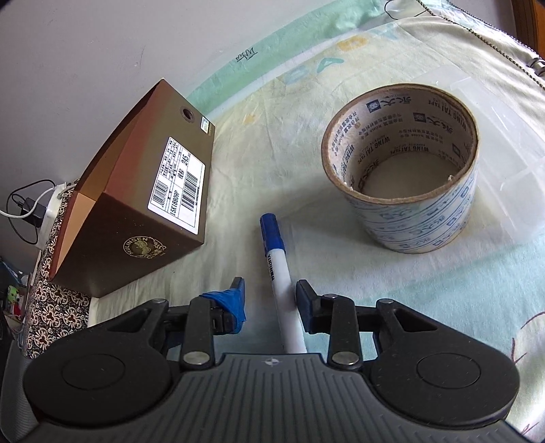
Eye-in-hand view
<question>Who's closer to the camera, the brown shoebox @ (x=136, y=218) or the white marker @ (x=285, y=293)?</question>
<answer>the white marker</answer>
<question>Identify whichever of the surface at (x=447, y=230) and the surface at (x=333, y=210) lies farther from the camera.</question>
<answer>the surface at (x=333, y=210)</answer>
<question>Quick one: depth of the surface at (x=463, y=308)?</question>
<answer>around 4.0 inches</answer>
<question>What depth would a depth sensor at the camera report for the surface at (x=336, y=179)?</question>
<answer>around 4.6 inches</answer>
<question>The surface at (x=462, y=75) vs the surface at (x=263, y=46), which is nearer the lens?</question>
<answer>the surface at (x=462, y=75)</answer>
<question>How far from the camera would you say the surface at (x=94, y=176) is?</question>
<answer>around 15.4 inches</answer>
